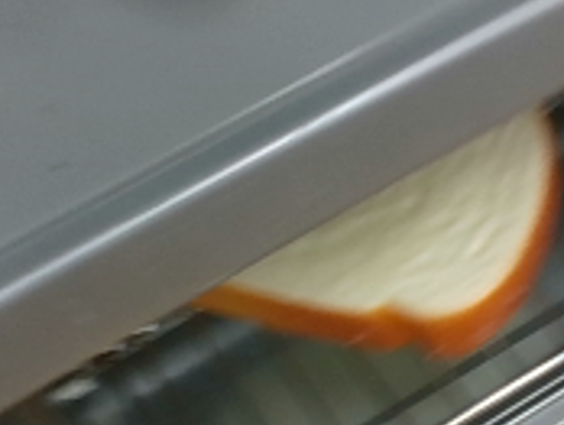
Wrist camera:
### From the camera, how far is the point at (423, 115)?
8.0 in.

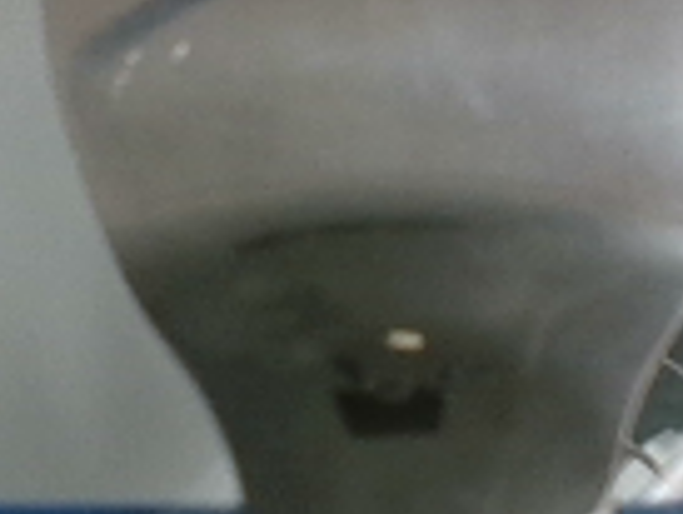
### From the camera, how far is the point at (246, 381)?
3.7 in.

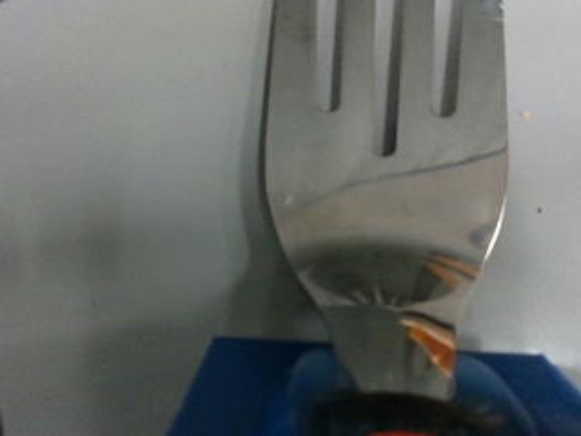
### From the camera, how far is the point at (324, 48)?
3.9 in.

